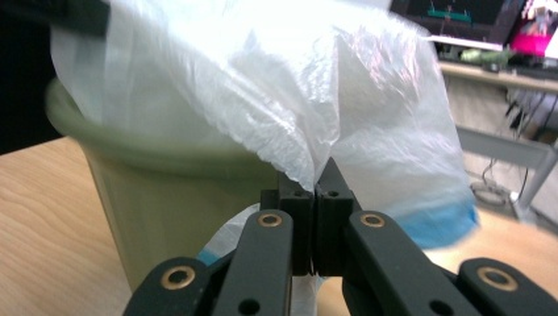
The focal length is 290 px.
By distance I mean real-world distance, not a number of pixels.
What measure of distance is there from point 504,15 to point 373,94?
1812 mm

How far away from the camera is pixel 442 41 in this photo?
153.9 cm

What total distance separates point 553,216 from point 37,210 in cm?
230.1

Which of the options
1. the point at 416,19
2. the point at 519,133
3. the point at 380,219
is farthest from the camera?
the point at 519,133

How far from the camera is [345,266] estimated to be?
0.078m

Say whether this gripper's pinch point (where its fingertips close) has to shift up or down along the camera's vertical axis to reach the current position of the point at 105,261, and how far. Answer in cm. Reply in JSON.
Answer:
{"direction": "down", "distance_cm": 10.2}

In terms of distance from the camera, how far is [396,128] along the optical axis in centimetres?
14.7

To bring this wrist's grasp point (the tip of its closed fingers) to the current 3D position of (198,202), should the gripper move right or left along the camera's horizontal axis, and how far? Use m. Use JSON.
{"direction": "left", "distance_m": 0.047}

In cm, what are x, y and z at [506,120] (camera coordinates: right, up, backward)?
(269.0, 43.8, -335.3)

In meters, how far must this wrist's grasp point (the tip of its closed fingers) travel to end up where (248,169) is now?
0.023

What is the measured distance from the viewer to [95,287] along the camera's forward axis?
27.0 cm

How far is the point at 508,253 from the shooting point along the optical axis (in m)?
0.382

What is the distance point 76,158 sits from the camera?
1.516 ft

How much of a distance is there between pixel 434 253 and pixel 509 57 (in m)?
1.541

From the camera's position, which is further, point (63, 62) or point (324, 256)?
point (63, 62)

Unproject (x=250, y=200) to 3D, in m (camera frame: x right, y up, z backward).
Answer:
(-0.013, -0.021, -0.140)

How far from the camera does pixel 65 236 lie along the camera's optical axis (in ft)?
1.051

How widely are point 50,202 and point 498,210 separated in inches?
79.43

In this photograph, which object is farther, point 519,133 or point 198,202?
point 519,133

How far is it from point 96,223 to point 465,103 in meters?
4.544

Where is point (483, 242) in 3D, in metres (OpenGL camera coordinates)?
(0.285, -0.119, -0.394)

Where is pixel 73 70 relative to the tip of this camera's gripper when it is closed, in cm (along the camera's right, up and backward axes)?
(-11.8, 5.3, -3.9)

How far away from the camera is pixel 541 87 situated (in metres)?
1.141

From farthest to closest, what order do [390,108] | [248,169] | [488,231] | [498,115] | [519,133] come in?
[498,115], [519,133], [488,231], [390,108], [248,169]

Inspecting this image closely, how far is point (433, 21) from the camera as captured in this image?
1.518m

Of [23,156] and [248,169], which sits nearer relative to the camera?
[248,169]

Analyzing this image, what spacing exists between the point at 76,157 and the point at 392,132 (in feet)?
1.658
